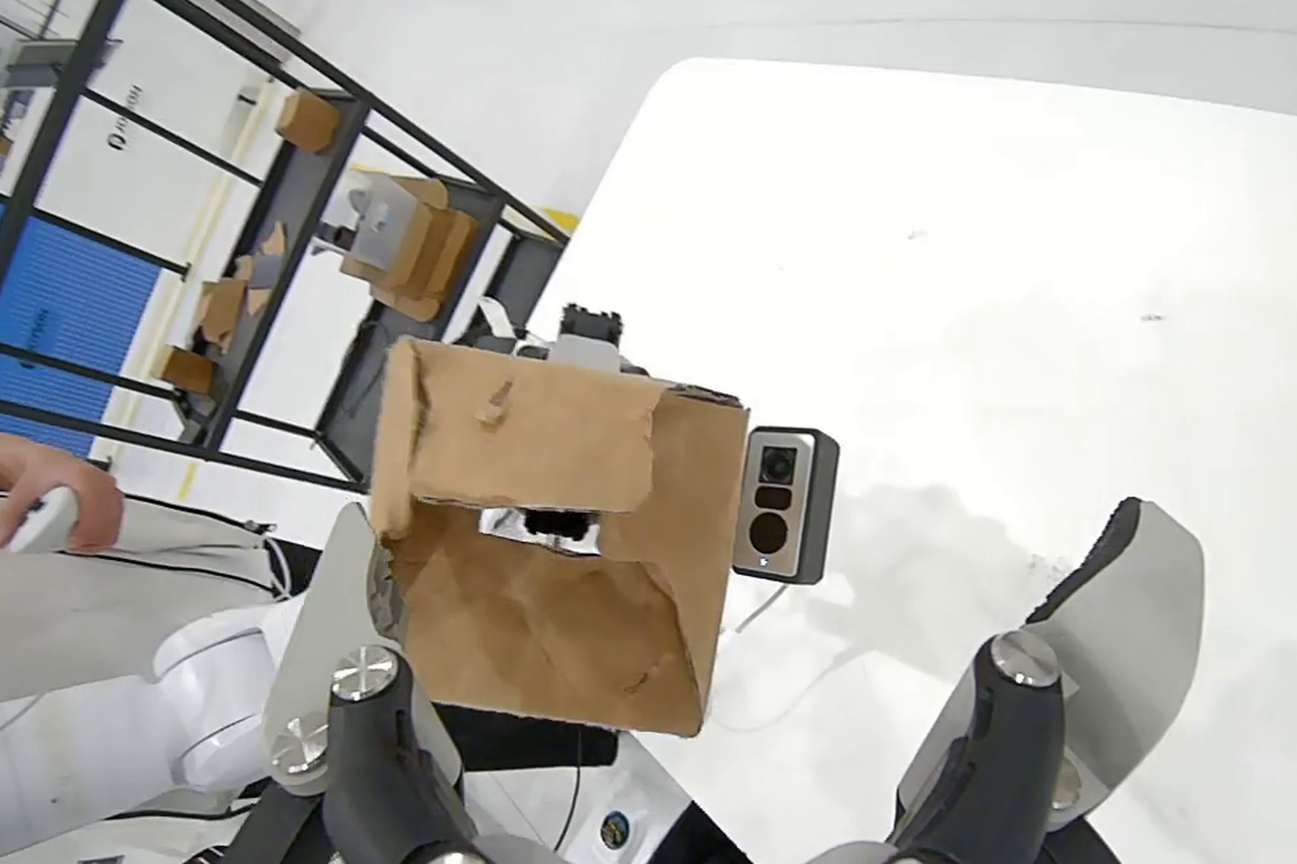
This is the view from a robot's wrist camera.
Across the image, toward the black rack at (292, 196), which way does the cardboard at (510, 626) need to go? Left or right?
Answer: left
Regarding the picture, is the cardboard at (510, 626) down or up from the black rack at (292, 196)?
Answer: down
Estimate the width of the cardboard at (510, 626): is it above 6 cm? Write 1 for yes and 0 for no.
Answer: 1
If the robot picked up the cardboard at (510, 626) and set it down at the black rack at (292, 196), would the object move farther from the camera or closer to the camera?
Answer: farther
